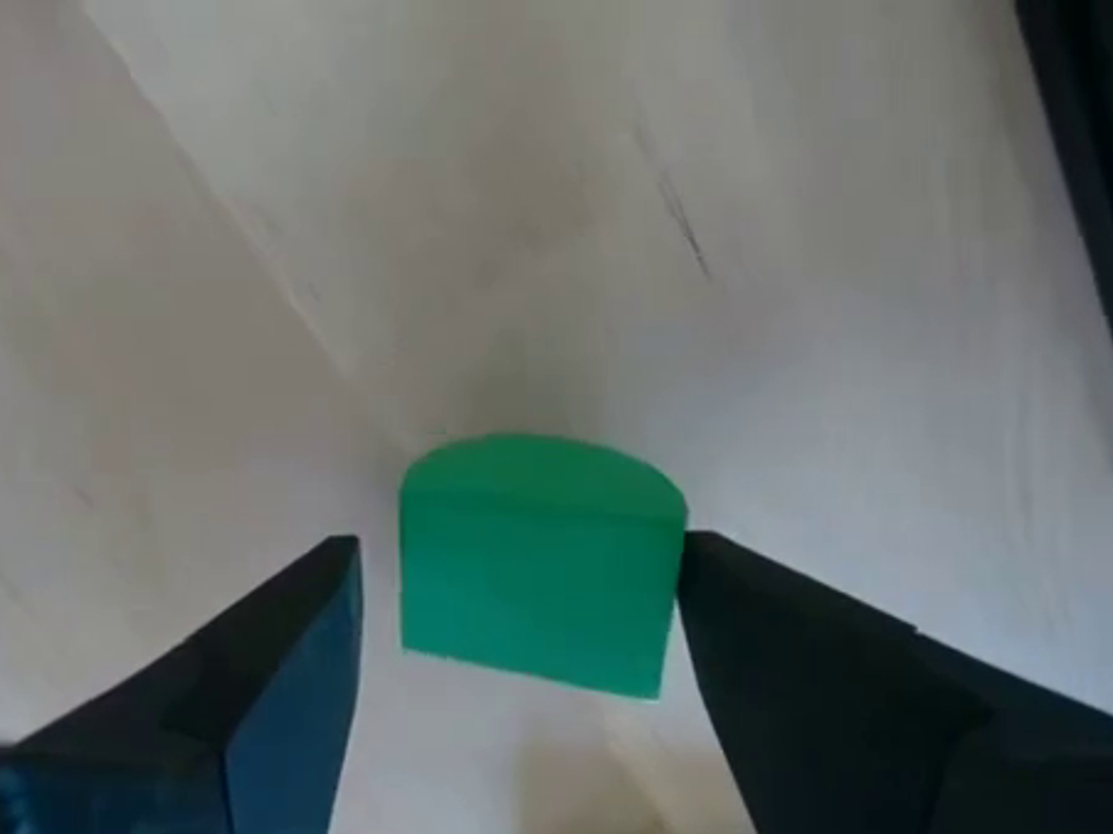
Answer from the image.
Input: would the green half-round block at pixel (x=539, y=566) be more than 2cm across
Yes or no?
Output: Yes.
